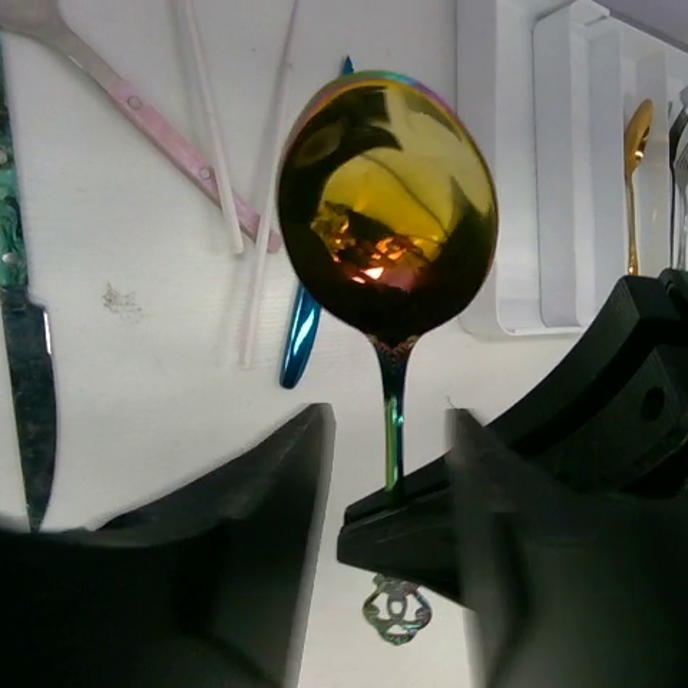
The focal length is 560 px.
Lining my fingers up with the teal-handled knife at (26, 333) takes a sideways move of 7.0 inches left.
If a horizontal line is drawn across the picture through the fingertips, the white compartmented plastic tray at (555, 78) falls above it.
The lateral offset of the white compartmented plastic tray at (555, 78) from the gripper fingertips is 4.9 inches right.
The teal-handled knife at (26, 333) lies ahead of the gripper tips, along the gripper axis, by 3.6 inches.
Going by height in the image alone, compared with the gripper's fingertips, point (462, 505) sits lower.
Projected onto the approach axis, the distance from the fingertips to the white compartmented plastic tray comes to 15.6 inches.
